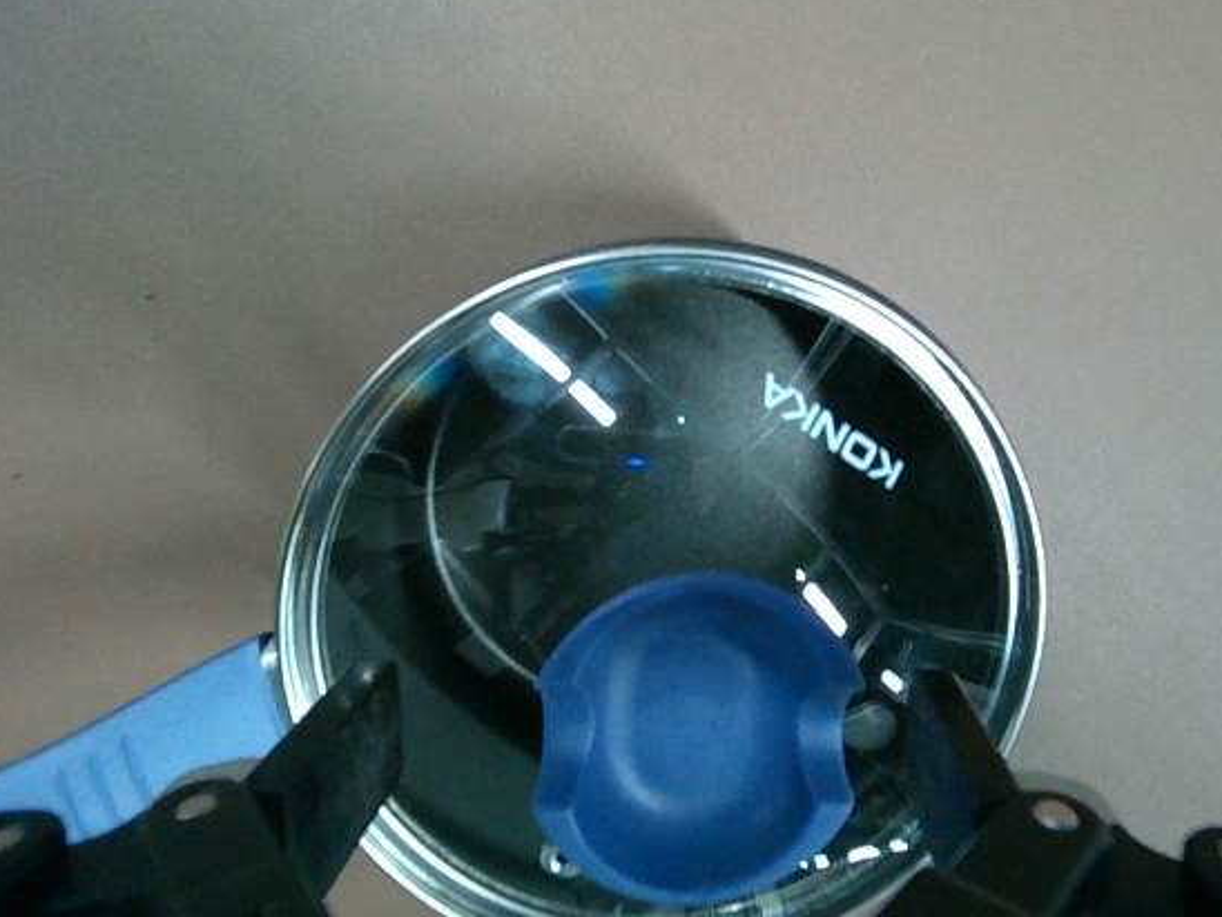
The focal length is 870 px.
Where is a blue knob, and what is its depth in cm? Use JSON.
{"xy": [699, 741], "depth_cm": 15.3}
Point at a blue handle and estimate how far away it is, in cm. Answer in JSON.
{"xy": [121, 766], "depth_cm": 18.7}
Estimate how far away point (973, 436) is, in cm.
19.2
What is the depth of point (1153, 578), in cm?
30.1
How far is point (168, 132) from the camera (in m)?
0.244
